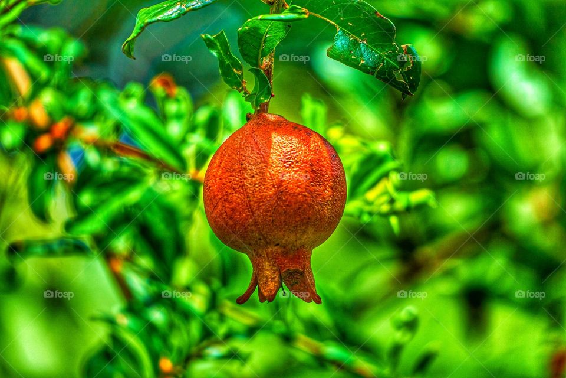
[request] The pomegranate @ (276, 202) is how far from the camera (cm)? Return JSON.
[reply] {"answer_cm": 46.0}
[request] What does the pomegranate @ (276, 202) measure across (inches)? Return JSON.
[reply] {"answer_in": 2.8}
